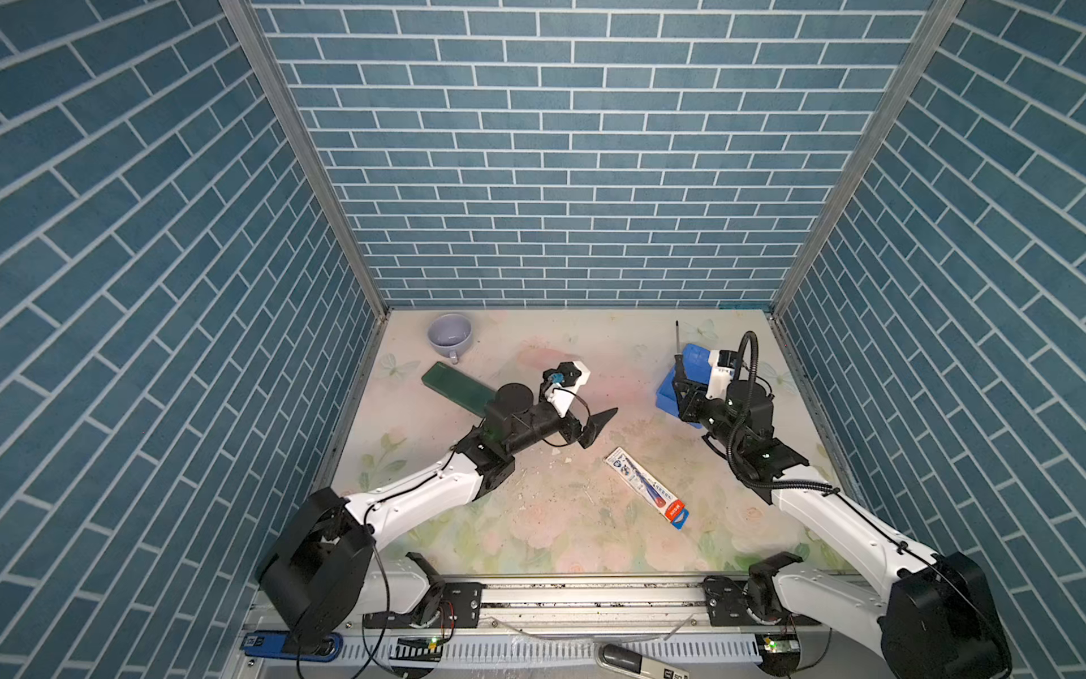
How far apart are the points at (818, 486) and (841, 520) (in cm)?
4.7
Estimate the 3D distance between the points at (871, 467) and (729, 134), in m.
0.777
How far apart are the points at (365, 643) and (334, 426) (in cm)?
50.2
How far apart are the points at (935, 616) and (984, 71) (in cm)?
80.3
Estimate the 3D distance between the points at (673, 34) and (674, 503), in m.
0.890
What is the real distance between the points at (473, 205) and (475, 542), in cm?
75.3
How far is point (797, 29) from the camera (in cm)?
74.0
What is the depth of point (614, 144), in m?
0.894
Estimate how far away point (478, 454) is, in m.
0.621
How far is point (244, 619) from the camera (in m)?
0.742
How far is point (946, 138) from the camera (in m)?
0.723
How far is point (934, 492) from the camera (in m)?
0.755
